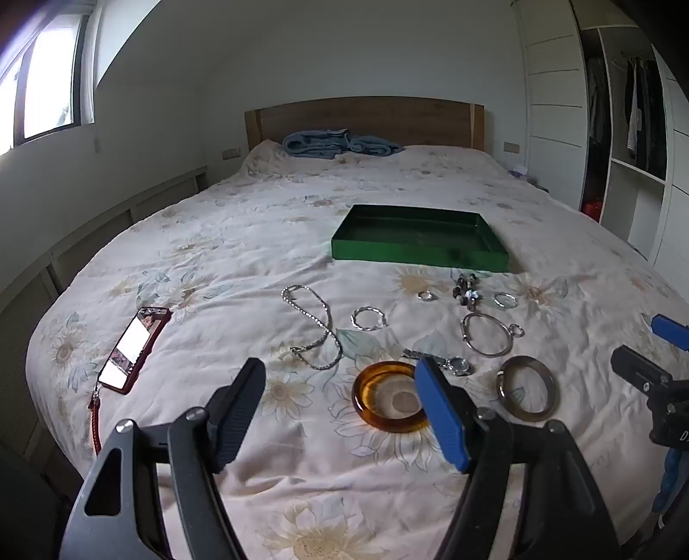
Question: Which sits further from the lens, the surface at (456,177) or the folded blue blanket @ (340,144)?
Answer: folded blue blanket @ (340,144)

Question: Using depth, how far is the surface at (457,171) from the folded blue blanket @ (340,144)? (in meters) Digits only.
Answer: 0.73

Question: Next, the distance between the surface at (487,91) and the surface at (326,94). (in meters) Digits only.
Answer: 1.30

